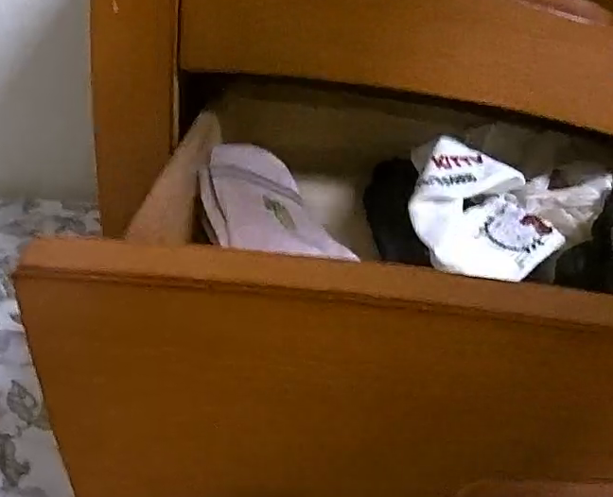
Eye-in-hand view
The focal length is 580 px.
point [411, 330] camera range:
14.3 cm.
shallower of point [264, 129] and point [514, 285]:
Point [514, 285].
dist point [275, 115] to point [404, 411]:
30.3 cm.
